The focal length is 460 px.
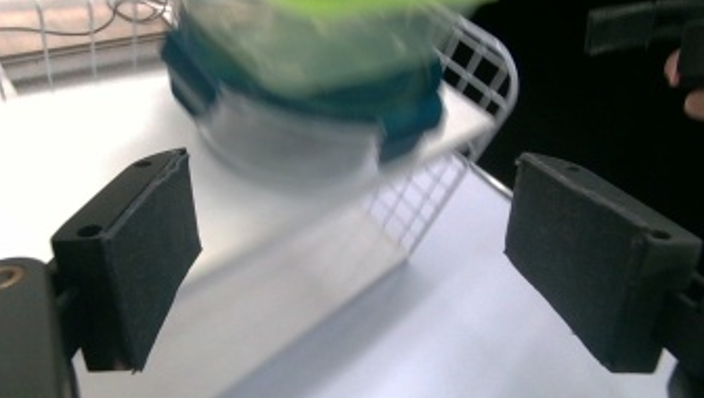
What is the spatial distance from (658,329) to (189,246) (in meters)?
0.094

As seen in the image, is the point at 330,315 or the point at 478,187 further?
the point at 478,187

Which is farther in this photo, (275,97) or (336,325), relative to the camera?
(336,325)

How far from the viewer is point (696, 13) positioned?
0.262m

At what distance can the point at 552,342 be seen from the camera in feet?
1.652

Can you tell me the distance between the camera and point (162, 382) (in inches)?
13.25

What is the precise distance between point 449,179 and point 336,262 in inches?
9.90

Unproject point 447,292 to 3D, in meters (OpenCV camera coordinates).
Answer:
(0.103, 0.102, 0.507)

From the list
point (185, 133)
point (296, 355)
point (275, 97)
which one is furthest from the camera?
point (296, 355)

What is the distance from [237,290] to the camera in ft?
1.346

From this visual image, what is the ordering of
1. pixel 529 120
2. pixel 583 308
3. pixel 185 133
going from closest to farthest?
pixel 583 308 → pixel 185 133 → pixel 529 120

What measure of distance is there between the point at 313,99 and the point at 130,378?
0.265m

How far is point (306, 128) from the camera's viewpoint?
213 millimetres

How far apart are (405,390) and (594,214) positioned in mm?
366

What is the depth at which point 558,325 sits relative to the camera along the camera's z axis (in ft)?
1.713

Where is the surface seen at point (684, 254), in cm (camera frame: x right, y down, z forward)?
(5.3, 0.9, 7.7)

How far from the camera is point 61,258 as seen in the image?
0.229ft

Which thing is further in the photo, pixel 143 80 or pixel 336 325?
pixel 336 325

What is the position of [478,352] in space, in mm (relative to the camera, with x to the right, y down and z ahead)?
(125, 153, 464)

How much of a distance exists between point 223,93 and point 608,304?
0.174 meters

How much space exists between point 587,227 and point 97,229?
0.088 meters

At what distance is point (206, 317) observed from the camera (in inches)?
15.08

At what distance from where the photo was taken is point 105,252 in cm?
6.9
